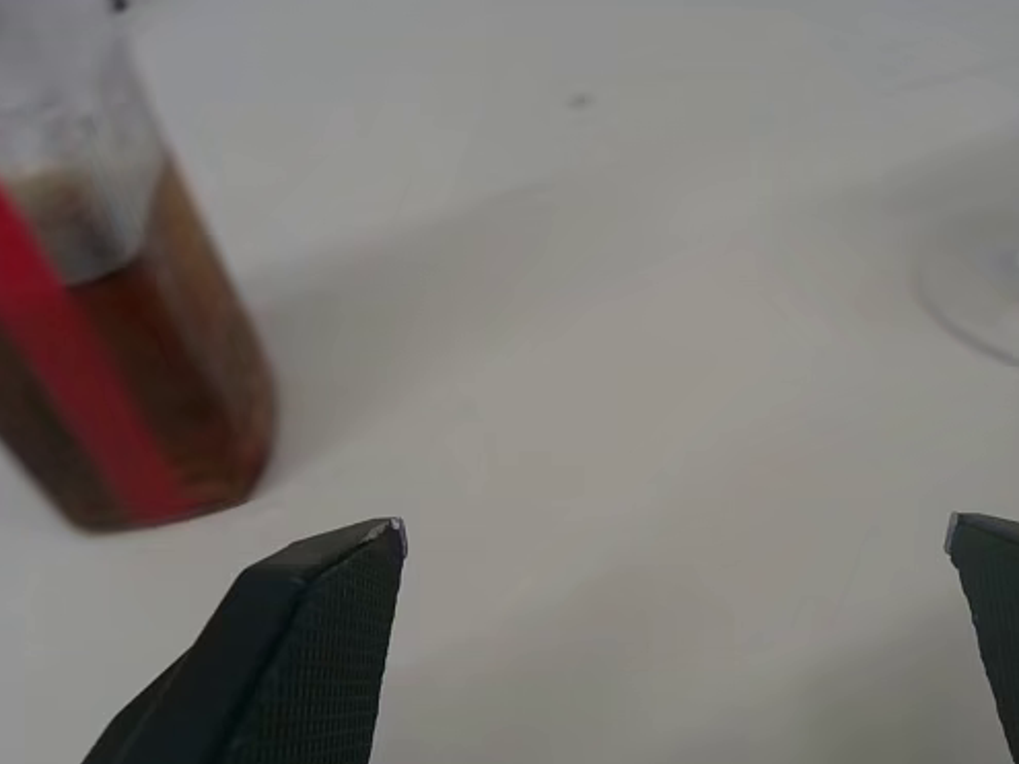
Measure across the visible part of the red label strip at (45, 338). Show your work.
Physical size ≈ 1.4 cm
Edges: (20, 355), (82, 315)
Apparent size = sqrt((82 - 20)^2 + (355 - 315)^2) = 74 px
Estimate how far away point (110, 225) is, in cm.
14.3
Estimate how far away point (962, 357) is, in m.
0.21
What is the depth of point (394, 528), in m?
0.10
